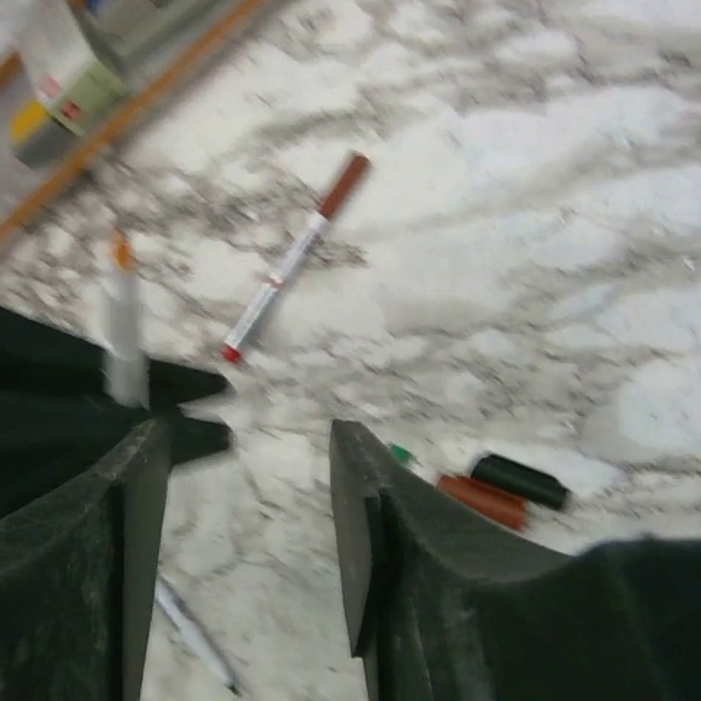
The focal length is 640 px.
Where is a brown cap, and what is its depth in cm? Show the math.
Position in the image: (492, 497)
Edge pixels: (438, 480), (524, 517)
Size in pixels = √((524 − 438)² + (517 − 480)²) = 94 px
True size ≈ 3.9 cm
Depth = focal length × true size / size in pixels = 640 × 3.9 / 94 = 26.6 cm
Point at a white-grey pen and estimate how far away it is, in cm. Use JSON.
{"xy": [170, 602], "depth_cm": 34.1}
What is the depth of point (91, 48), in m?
0.46
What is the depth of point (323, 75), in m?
0.41
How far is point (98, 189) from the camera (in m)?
0.48
